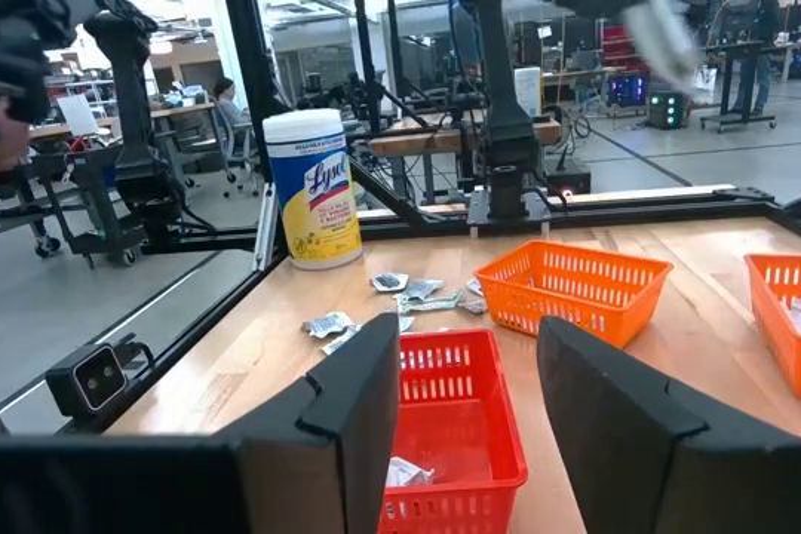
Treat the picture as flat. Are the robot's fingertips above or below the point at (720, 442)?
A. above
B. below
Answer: A
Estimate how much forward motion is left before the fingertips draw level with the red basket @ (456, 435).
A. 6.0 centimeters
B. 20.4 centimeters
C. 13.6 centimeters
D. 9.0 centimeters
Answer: B
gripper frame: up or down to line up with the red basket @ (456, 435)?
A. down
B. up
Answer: A
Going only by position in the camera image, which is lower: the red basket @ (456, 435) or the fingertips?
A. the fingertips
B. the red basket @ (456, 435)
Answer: B
